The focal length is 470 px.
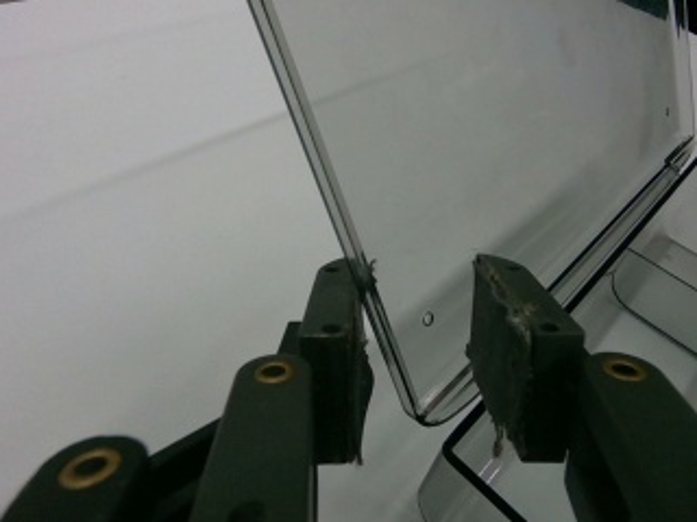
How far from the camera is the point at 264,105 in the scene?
265 millimetres

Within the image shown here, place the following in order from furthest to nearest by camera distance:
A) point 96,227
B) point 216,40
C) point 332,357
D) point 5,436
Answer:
point 216,40
point 96,227
point 5,436
point 332,357

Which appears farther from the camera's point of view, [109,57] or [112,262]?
[109,57]

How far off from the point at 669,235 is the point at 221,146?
8.65 inches

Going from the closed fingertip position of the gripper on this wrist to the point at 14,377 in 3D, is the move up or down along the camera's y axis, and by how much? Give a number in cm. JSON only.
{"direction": "down", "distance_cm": 2.7}

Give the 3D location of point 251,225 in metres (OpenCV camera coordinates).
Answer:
(-0.040, -0.015, 0.201)

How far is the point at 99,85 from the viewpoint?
260 mm

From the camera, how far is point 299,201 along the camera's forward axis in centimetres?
21.4

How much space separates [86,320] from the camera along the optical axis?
0.535ft

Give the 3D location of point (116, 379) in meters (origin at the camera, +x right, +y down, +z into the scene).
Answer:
(-0.071, 0.037, 0.150)

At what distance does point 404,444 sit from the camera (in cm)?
14.4

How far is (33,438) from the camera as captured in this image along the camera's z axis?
137mm

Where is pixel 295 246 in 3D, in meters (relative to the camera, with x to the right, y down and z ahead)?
(-0.021, -0.006, 0.195)

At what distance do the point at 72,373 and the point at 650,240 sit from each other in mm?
238

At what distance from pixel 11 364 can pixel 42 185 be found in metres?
0.086

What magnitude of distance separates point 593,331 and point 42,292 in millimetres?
199

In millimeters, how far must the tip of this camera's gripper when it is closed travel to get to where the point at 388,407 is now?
56

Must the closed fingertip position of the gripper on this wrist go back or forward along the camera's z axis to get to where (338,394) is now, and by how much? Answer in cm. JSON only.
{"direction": "back", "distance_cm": 3.8}

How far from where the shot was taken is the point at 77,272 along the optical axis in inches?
6.94

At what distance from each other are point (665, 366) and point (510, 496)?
0.084 m

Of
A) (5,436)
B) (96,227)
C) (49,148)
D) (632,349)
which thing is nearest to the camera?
(5,436)

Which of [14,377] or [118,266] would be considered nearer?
[14,377]

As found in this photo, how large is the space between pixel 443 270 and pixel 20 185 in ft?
0.619

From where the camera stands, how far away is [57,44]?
0.934 ft

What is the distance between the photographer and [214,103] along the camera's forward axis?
26.0 centimetres

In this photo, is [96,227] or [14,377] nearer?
[14,377]

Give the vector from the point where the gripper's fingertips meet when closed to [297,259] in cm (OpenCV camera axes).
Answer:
(-3.8, -0.8, 7.8)
